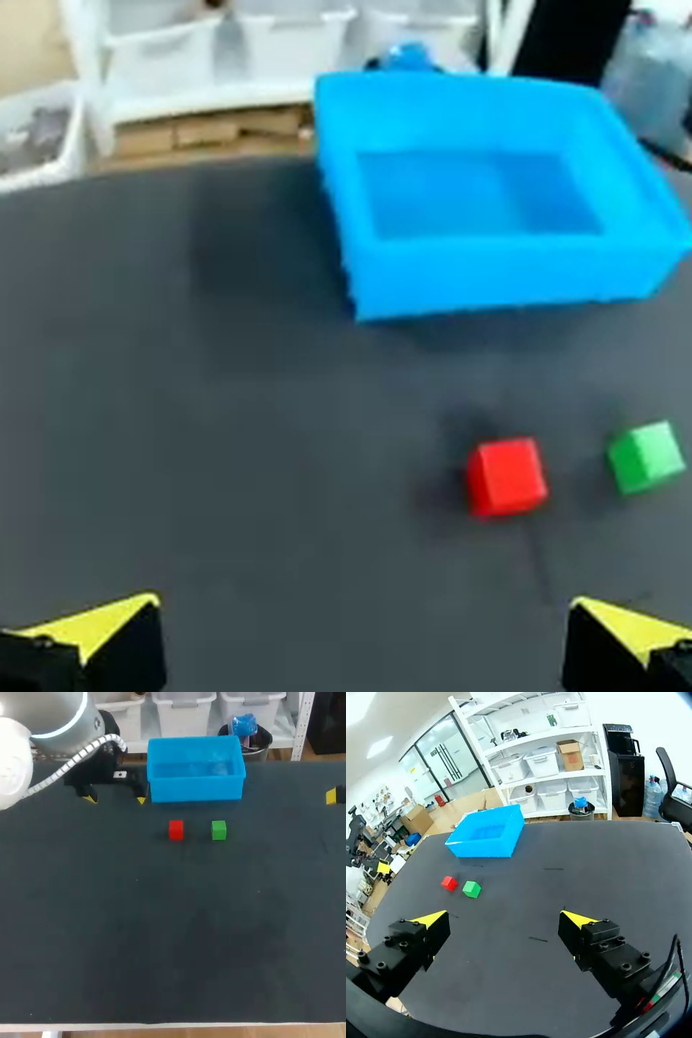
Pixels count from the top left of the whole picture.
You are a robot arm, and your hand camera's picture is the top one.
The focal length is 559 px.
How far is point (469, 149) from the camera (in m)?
0.407
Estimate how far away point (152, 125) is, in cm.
136.0
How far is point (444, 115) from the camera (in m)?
0.374
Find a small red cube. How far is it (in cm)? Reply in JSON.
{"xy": [500, 471], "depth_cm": 26.9}
